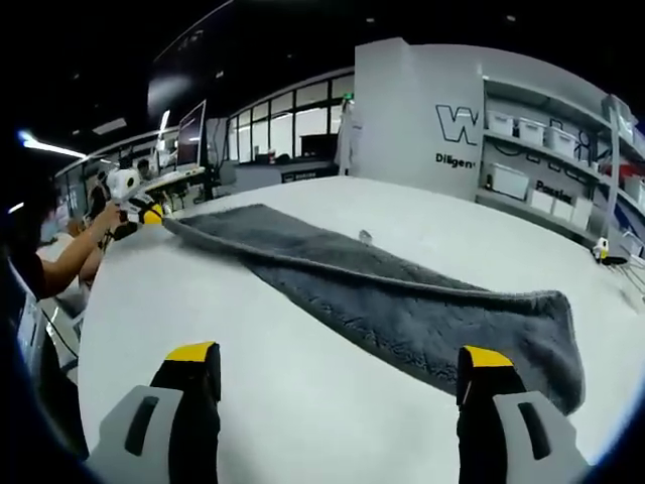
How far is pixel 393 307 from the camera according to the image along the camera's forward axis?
0.214m

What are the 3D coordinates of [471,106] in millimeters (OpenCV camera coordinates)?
(1569, -1662, 1639)

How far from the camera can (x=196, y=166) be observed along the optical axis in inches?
22.65

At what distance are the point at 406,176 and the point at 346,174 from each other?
0.779 metres

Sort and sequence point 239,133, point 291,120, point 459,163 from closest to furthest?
point 459,163 → point 291,120 → point 239,133

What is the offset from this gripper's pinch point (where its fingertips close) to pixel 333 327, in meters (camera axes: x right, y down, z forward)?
(-0.012, 0.019, 0.073)

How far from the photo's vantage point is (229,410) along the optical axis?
0.370 feet

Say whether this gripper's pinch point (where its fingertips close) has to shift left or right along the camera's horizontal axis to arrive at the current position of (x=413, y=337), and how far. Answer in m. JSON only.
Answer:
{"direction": "right", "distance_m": 0.062}

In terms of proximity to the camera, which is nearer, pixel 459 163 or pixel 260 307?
pixel 260 307

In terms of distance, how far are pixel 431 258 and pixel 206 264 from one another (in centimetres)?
37.0

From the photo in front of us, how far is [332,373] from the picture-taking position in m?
0.155

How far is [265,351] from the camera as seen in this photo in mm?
172

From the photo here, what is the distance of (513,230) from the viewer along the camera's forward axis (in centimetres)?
49.7

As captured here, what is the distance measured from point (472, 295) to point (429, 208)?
47.1 centimetres

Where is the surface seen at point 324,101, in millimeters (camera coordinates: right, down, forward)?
(-195, -2886, 3371)

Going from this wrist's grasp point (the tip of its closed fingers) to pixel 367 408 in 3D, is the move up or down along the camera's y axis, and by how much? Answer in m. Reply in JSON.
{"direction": "down", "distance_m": 0.060}

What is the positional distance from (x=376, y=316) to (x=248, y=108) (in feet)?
21.780

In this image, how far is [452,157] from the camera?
2066 mm

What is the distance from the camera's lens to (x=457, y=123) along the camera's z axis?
1850 mm

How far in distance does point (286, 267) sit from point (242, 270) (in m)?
0.071

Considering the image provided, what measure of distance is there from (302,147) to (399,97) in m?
2.173

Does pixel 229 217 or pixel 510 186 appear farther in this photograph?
pixel 510 186

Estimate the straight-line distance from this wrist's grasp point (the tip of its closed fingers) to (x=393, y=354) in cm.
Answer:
6.3

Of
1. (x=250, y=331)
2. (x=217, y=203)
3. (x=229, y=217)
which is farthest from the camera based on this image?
(x=217, y=203)

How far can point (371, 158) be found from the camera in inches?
103.28

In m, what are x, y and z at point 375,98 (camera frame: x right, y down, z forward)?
(0.538, -1.997, 2.227)
